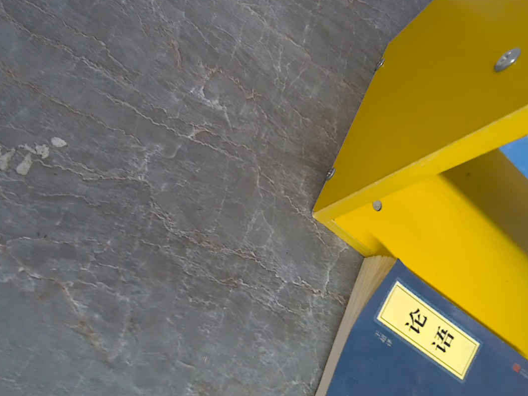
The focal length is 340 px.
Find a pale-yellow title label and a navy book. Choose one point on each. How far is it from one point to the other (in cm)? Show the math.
Pale-yellow title label: at (408, 316), depth ≈ 25.0 cm
Navy book: at (412, 349), depth ≈ 25.0 cm
Offset in the image plane ≈ 2.3 cm
Depth offset = 25.0 - 25.0 = 0.0 cm
Total distance = √(offset in the image plane² + depth offset²) = √(2.3² + 0.0²) = 2.3 cm
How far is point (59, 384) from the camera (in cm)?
17.4
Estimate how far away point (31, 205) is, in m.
0.184
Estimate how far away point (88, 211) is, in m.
0.195
